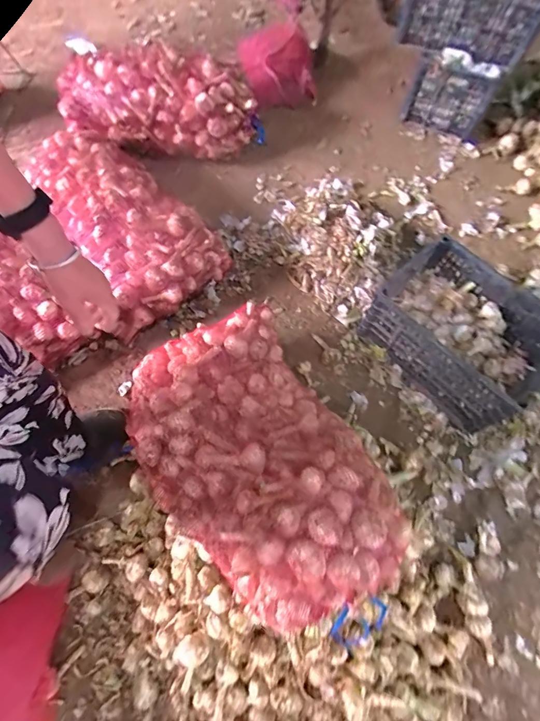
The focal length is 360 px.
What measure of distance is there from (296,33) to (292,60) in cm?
6.4

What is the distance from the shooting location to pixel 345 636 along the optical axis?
702 millimetres

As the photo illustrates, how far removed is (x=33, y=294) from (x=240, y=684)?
0.963 meters

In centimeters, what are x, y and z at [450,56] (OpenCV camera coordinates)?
(42.2, -71.2, 84.2)

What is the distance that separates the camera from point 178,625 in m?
0.747

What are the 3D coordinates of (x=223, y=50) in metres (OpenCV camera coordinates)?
(-0.161, -1.077, 1.249)

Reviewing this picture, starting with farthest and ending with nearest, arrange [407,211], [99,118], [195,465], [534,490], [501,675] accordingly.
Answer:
[407,211]
[99,118]
[534,490]
[501,675]
[195,465]

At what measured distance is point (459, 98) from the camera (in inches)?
39.52

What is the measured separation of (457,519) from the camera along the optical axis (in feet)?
2.893

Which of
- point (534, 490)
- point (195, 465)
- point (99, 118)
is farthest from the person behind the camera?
point (99, 118)

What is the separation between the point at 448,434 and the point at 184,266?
0.856m

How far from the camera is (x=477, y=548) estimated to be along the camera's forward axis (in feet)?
2.766

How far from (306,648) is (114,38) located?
1.864 m

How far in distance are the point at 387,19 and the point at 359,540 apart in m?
1.465

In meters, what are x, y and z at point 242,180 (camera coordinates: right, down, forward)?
(-0.095, -0.614, 1.224)

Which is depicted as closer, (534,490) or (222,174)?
(534,490)

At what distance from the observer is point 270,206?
120.3 cm

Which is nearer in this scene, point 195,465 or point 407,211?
point 195,465

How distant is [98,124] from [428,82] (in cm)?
95.8

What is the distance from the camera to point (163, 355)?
89.9 centimetres

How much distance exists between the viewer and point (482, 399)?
865 millimetres

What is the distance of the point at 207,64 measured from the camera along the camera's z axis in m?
0.968

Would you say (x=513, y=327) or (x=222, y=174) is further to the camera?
(x=222, y=174)
